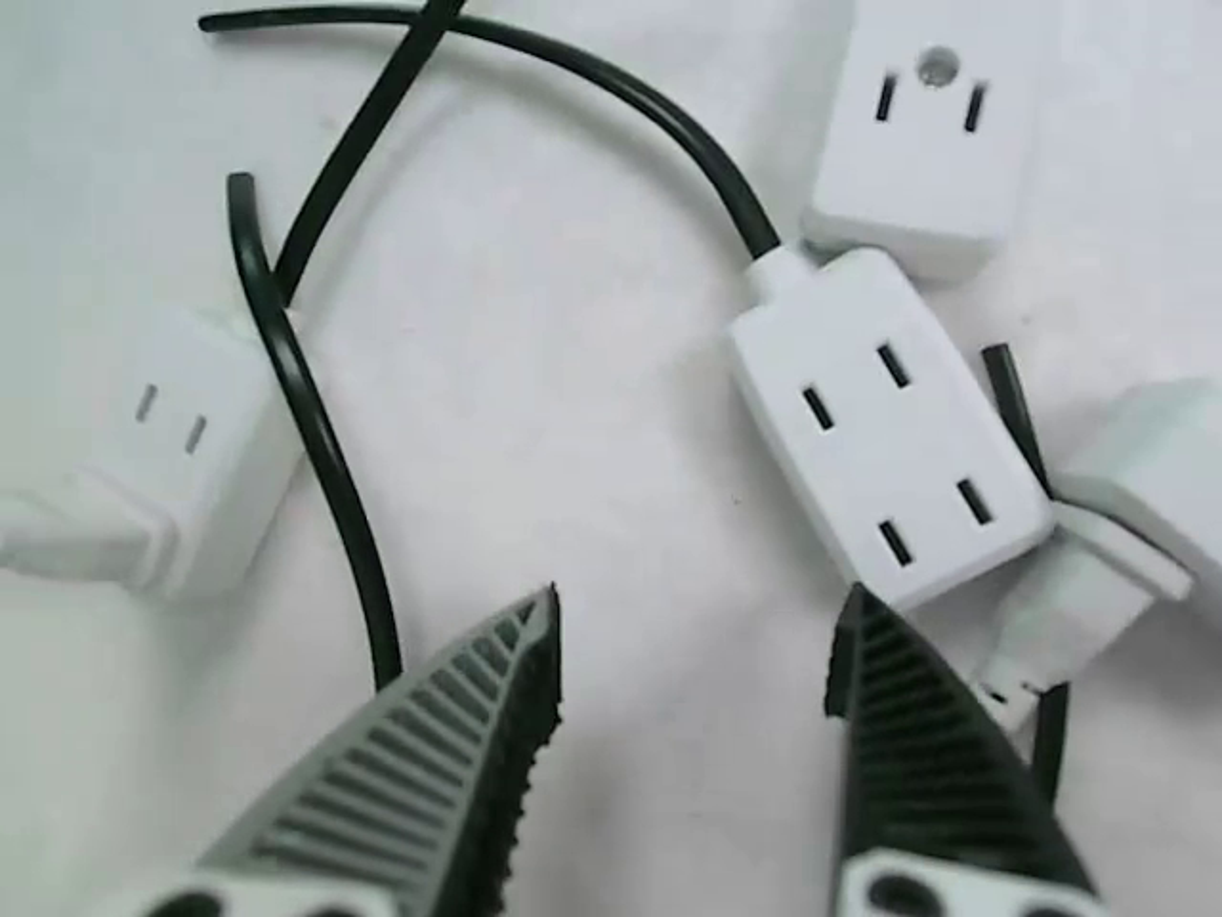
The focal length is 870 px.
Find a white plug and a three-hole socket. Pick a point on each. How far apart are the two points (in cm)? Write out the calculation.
White plug: pixel (1108, 554), depth: about 12.1 cm
Three-hole socket: pixel (930, 127), depth: about 13.4 cm
Gap in the image plane: about 6.7 cm
Depth gap = 13.4 - 12.1 = 1.3 cm
Total distance = sqrt(gap in the image plane^2 + depth gap^2) = sqrt(6.7^2 + 1.3^2) = 6.8 cm
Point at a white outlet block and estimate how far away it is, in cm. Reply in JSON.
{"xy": [886, 449], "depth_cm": 13.4}
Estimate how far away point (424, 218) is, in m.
0.178
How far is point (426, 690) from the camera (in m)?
0.108
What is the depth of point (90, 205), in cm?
20.8
